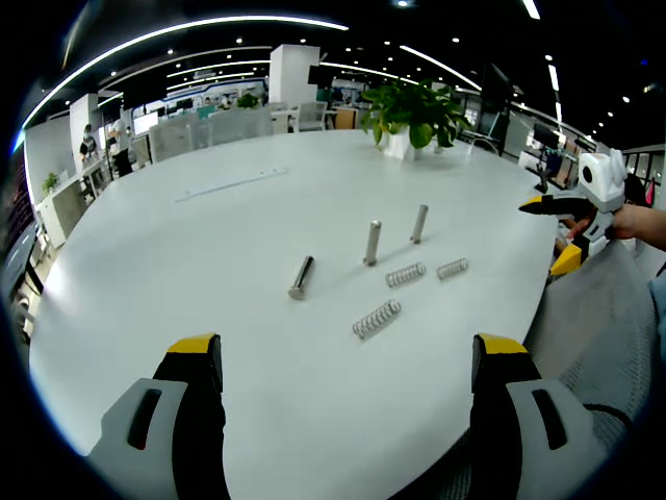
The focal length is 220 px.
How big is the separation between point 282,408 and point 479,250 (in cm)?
34.1

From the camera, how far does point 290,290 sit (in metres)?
0.216

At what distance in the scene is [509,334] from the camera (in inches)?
7.15

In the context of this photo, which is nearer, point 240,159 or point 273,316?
point 273,316

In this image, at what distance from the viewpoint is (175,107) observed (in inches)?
140.13

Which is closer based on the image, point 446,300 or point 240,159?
point 446,300

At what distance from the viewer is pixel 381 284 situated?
244mm

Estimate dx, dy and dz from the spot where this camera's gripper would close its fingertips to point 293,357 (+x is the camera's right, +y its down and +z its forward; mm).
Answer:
(-44, 39, 52)

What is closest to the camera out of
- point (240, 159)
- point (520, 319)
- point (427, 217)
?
point (520, 319)

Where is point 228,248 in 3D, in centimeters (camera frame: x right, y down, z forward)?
(-15.6, 0.7, 27.7)

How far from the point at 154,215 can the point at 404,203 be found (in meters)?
0.526

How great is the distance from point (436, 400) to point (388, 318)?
9.5 cm

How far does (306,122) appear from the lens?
2.826 meters

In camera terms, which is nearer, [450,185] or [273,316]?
[273,316]

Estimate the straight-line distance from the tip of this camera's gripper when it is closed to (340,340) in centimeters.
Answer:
7.6

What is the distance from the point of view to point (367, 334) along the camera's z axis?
191mm

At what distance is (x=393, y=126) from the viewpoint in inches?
25.01

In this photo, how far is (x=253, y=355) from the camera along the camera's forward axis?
16.4 cm

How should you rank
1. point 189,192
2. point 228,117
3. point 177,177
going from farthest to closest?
point 228,117 > point 177,177 > point 189,192

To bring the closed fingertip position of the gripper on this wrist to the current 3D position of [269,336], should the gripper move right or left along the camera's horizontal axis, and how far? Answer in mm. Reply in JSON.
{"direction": "left", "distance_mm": 70}

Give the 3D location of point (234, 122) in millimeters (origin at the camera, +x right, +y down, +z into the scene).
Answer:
(-540, -611, 898)

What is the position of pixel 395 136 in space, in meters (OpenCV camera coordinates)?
(0.182, -0.357, 0.665)

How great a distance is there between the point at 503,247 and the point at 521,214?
26.4 centimetres

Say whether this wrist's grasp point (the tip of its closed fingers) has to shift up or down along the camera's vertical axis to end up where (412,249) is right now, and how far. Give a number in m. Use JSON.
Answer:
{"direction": "up", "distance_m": 0.050}

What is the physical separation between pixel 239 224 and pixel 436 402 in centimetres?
34.6

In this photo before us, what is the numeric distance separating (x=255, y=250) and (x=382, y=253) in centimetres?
16.9

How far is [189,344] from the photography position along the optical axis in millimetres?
77
